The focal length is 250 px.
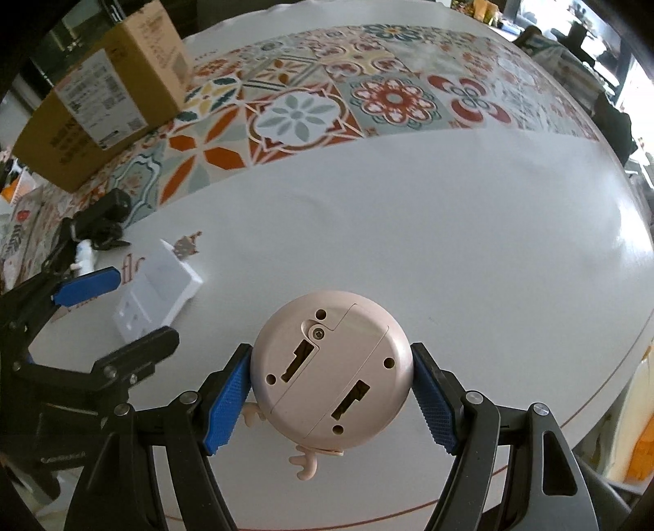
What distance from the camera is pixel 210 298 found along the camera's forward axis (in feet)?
0.495

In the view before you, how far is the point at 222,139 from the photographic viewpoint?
0.183m

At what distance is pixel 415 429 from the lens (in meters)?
0.123

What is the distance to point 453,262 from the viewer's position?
14.5 centimetres

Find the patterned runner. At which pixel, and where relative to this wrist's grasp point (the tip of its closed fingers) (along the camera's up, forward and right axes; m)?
(311, 102), offset (0.198, 0.057, -0.019)

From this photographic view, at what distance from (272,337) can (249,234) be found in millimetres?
86

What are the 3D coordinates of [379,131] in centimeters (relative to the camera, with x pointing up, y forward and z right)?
(11.9, 17.2, 3.8)

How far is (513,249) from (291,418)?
174 millimetres

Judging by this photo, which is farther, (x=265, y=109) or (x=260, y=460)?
(x=265, y=109)

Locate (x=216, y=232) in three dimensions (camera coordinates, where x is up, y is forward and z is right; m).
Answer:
(0.034, 0.161, -0.080)

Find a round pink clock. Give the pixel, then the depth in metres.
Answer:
[330,380], 0.092 metres

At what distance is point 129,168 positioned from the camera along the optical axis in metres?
0.192

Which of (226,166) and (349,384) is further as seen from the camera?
(226,166)

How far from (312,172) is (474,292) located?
0.135 meters

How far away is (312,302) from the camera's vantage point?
102mm

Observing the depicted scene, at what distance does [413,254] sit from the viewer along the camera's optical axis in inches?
5.83

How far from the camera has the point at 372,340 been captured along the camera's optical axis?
9.6 centimetres

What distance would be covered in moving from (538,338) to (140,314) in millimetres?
275

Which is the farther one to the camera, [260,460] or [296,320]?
[260,460]
